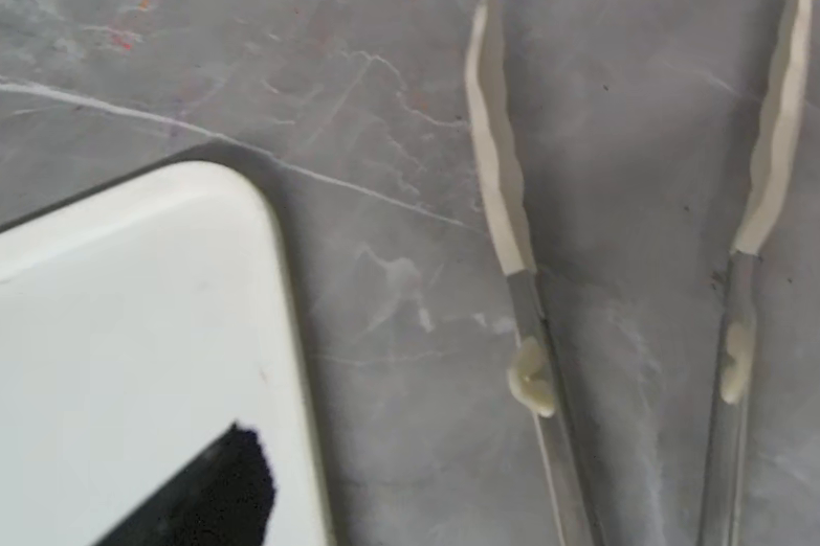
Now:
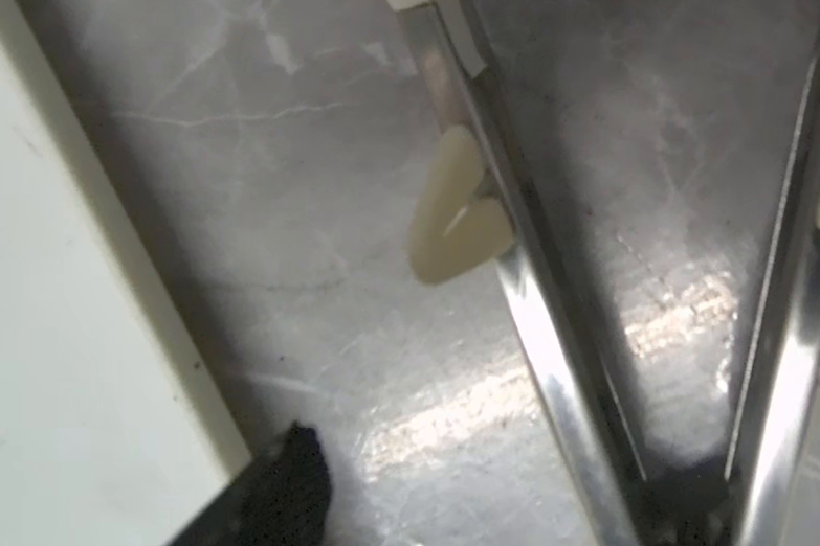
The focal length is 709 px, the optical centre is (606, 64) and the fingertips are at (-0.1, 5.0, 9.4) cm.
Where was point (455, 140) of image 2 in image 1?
[528, 344]
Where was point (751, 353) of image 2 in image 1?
[700, 535]
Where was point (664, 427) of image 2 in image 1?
out of view
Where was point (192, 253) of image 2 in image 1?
[340, 456]
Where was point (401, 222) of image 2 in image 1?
[478, 433]
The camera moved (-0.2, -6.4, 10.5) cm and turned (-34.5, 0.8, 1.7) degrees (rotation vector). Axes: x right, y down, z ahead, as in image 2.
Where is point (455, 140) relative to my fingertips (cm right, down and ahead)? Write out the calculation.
Same point in image 1: (528, 344)
Lens distortion: small, but non-square pixels can throw off triangulation
Estimated depth ≈ 10.7 cm
Right of the camera = (x - centre x) × depth / focal length = (455 - 606) × 10.7 / 709 = -2.3 cm
Down from the camera = (y - centre y) × depth / focal length = (140 - 64) × 10.7 / 709 = 1.1 cm
From the fingertips = (right, down, depth) - fingertips = (-2.3, 1.1, 10.7) - (-0.1, 5.0, 9.4) = (-2.2, -3.9, 1.3) cm
If I closed now, would that point be between the fingertips? no
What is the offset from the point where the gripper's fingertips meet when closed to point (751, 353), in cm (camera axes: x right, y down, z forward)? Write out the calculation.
Same point in image 1: (700, 535)
Lens distortion: small
Without the rotation = (700, 535) rotated by (34.5, -0.8, -1.7) degrees = (681, 50)
Shift in y = 50 - 353 = -303 px
Pixels from centre = 50 - 64 = -14 px
Depth = (focal length × move down - pixels from centre × move ahead) / shift = (709 × (-6.4) - (-14) × 10.5) / (-303) = (-4537.6 - (-147)) / (-303) = -4390.6 / (-303) = 14.5 cm
Right of the camera ≈ 3.0 cm
Down from the camera ≈ 5.6 cm
From the fingertips = (right, down, depth) - fingertips = (3.0, 5.6, 14.5) - (-0.1, 5.0, 9.4) = (3.1, 0.6, 5.1) cm
If I closed now, would that point be between the fingertips? no
